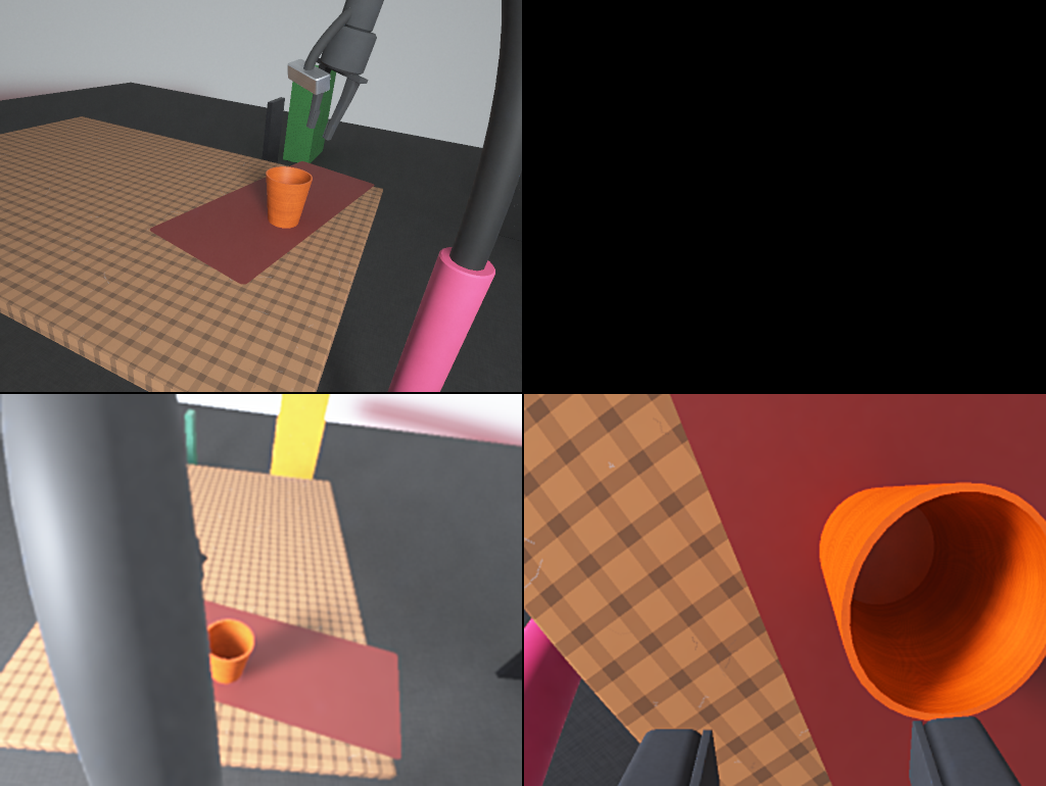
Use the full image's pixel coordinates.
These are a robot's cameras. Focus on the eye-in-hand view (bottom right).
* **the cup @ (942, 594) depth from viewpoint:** 28.8 cm.
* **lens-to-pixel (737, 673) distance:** 31.0 cm.
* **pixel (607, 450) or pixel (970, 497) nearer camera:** Pixel (970, 497).
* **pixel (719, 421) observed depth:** 27.3 cm.
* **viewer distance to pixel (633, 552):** 28.4 cm.
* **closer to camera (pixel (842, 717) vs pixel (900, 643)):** Pixel (900, 643).
